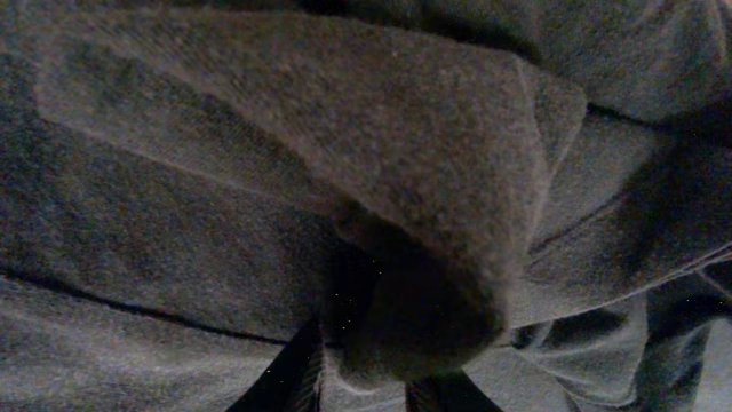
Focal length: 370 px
With the gripper as reference, the garment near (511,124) sits to the right.
The garment is at a depth of 6.5 cm.
